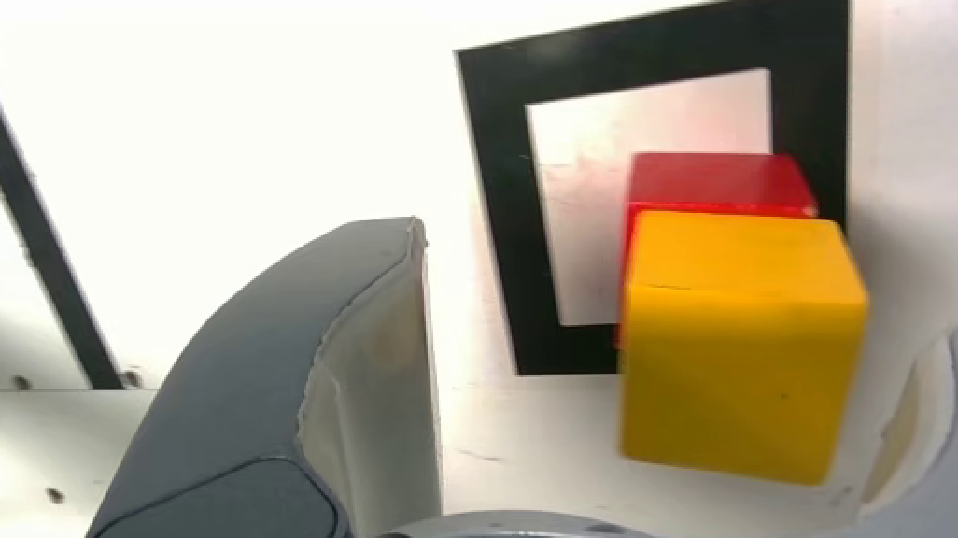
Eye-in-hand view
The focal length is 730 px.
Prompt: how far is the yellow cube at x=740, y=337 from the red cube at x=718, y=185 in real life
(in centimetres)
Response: 5.5 centimetres

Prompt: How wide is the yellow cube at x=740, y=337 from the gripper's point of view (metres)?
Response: 0.039 metres

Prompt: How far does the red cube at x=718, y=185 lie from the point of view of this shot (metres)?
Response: 0.172 metres

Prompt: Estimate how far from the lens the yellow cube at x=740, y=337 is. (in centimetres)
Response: 13.1 centimetres

